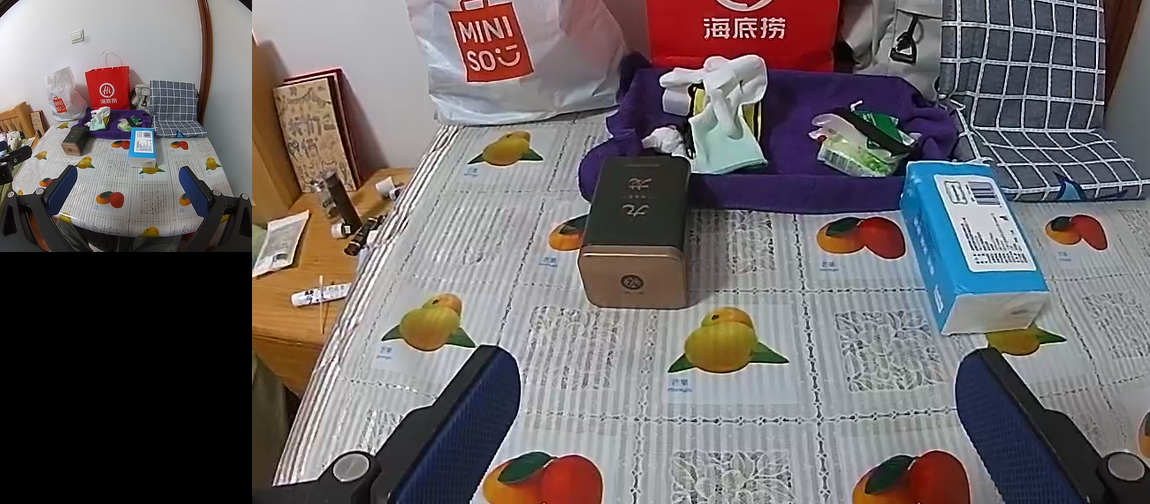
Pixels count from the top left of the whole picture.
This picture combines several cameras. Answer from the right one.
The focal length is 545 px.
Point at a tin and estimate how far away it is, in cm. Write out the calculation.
Location: (635, 231)
Edges: (584, 231), (686, 231)
Span in pixels = 686 − 584 = 102 px
True span ≈ 7.9 cm
Depth = focal length × true span ÷ span in pixels = 545 × 7.9 ÷ 102 = 42.2 cm
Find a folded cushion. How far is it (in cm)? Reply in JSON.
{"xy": [1026, 46], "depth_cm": 58.5}
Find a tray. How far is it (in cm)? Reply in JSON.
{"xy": [792, 187], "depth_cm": 50.1}
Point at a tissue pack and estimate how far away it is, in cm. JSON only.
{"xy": [973, 245], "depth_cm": 40.8}
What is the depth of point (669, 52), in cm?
64.5
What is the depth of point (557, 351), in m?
0.39
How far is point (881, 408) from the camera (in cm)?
36.2
